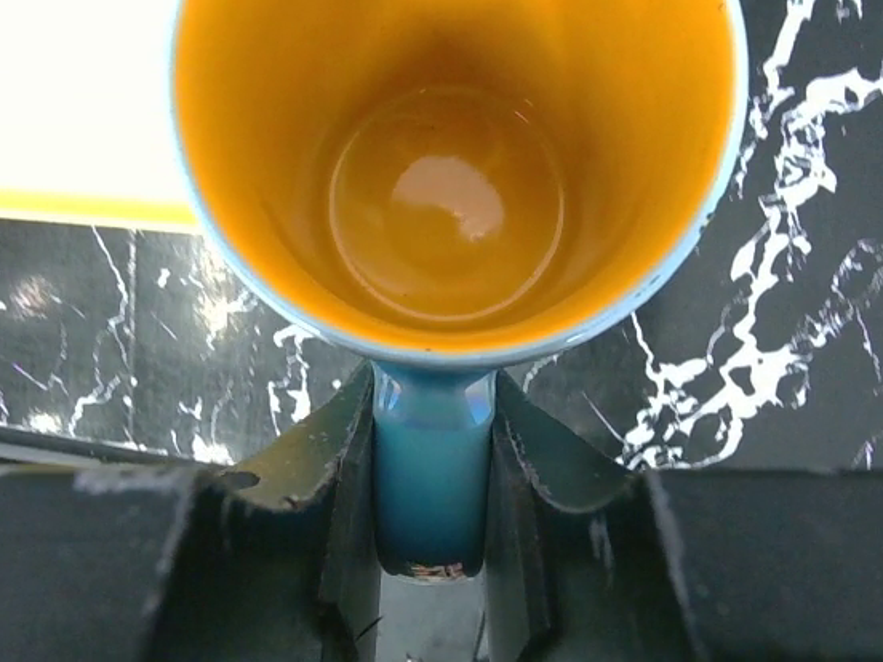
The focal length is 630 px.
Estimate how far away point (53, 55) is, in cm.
22.9
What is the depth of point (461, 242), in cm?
14.0
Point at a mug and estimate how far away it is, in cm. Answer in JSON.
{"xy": [458, 109], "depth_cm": 14.5}
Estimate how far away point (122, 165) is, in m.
0.242
